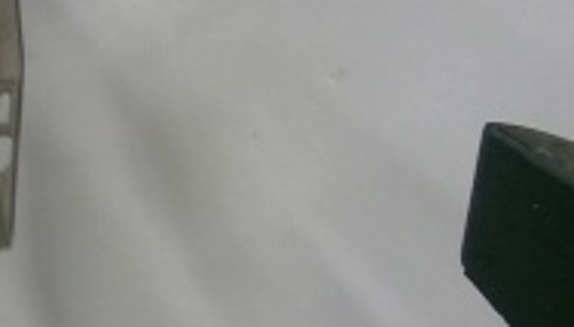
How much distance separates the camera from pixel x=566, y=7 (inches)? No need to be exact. Around 8 in
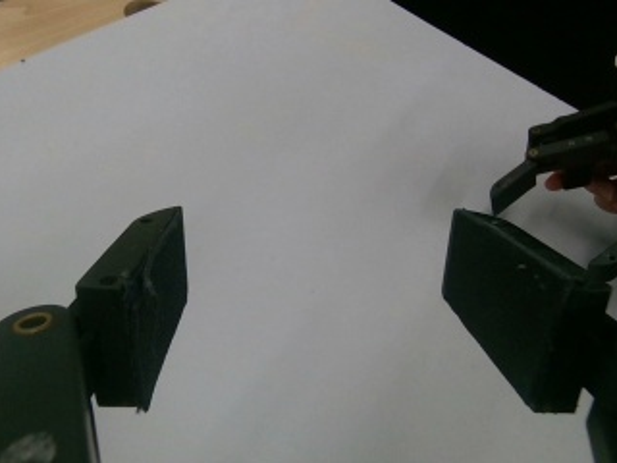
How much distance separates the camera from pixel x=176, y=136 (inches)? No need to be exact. Around 12 in
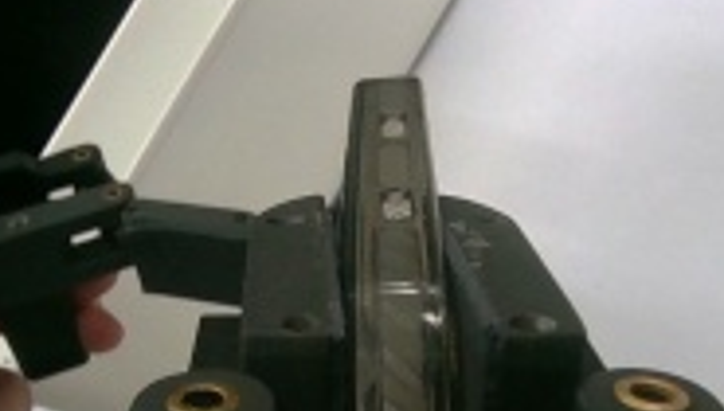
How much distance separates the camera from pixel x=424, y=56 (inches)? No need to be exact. Around 16 in
